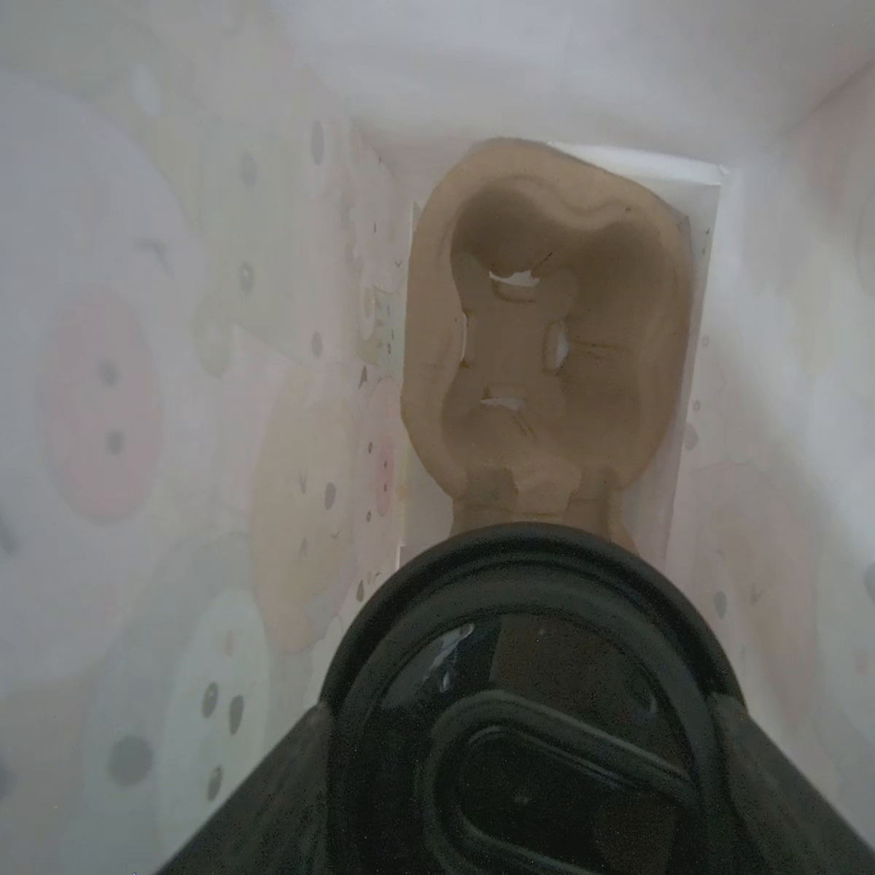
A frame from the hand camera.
tool tip to the tan two-cup carrier at (x=543, y=341), in tool frame
No need to be exact. 3 cm to the right, 3 cm up and 16 cm forward.
